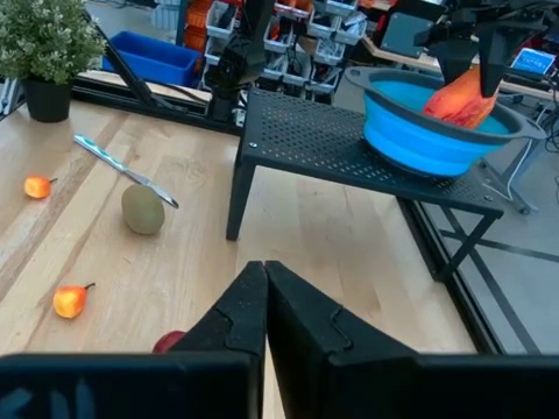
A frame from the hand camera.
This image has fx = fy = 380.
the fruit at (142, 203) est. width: 5.1 centimeters.
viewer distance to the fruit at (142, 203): 46.9 centimeters.
